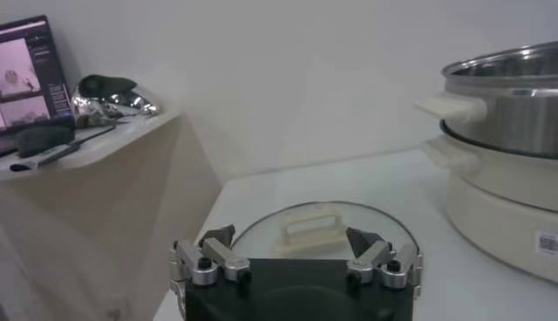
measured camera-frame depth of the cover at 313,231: 396 mm.
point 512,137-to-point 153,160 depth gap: 469 mm.
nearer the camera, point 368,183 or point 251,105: Point 368,183.
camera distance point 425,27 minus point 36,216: -205 mm.
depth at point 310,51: 637 mm.
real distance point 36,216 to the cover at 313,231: 859 mm.
